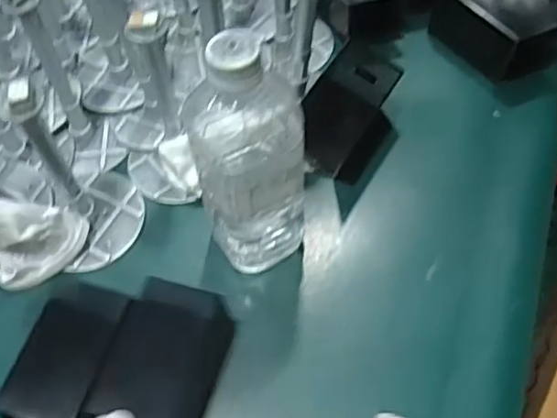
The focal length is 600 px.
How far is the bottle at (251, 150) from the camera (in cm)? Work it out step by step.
Edges: (222, 30), (278, 263)
Physical size ≈ 15.7 cm
Apparent size = √((278 − 222)² + (263 − 30)²) = 240 px
Depth = focal length × physical size ÷ apparent size = 600 × 15.7 ÷ 240 = 39.2 cm
